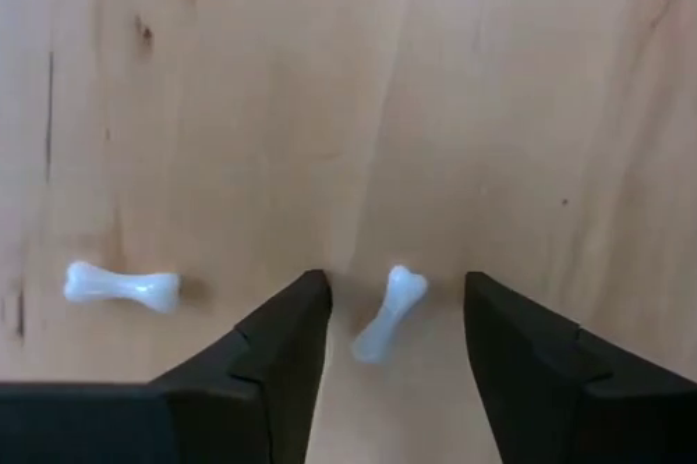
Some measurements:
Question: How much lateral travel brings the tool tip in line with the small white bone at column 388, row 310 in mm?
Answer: left 4

